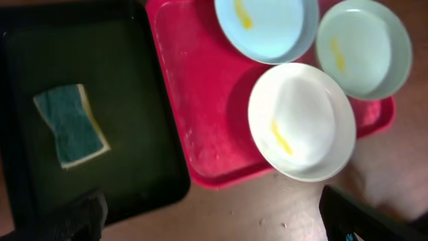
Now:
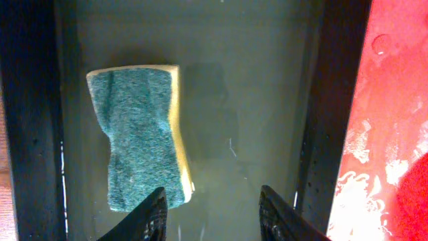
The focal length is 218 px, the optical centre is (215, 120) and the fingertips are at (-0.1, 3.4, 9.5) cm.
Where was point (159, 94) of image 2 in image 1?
[74, 96]
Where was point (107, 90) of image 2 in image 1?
[46, 100]
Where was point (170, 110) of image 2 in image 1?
[82, 103]
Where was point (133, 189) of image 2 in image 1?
[71, 147]
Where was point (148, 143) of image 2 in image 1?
[75, 122]
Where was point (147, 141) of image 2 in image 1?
[74, 121]
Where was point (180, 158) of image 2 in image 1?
[95, 128]
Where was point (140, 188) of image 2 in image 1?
[75, 144]
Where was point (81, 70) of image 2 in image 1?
[26, 97]
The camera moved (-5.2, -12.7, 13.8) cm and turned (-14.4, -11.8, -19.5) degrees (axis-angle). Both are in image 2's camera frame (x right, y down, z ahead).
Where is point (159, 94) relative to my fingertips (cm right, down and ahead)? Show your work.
In image 1: (74, 96)
Lens distortion: small
Corrected for the turn = (74, 96) rotated by (14.4, 11.8, 19.5) degrees = (146, 5)
Shift in y = 5 - 94 = -89 px
Pixels from centre = 5 - 120 = -115 px
Depth = (focal length * move down - pixels from centre * move ahead) / shift = (218 * (-12.7) - (-115) * 13.8) / (-89) = (-2768.6 - (-1587)) / (-89) = -1181.6 / (-89) = 13.3 cm
Right of the camera = (x - centre x) * depth / focal length = (159 - 215) * 13.3 / 218 = -3.4 cm
Down from the camera = (y - centre y) * depth / focal length = (94 - 120) * 13.3 / 218 = -1.6 cm
Offset = (right, down, depth) - fingertips = (-3.4, -1.6, 13.3) - (-0.1, 3.4, 9.5) = (-3.3, -5.0, 3.8) cm
Between the fingers? no
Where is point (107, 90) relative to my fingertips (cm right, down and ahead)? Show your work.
In image 1: (46, 100)
Lens distortion: small
Corrected for the turn = (46, 100) rotated by (14.4, 11.8, 19.5) degrees = (122, 2)
Shift in y = 2 - 90 = -88 px
Pixels from centre = 2 - 120 = -118 px
Depth = (focal length * move down - pixels from centre * move ahead) / shift = (218 * (-12.7) - (-118) * 13.8) / (-88) = (-2768.6 - (-1628.4)) / (-88) = -1140.2 / (-88) = 13.0 cm
Right of the camera = (x - centre x) * depth / focal length = (107 - 215) * 13.0 / 218 = -6.4 cm
Down from the camera = (y - centre y) * depth / focal length = (90 - 120) * 13.0 / 218 = -1.8 cm
Offset = (right, down, depth) - fingertips = (-6.4, -1.8, 13.0) - (-0.1, 3.4, 9.5) = (-6.3, -5.2, 3.5) cm
Between the fingers? no
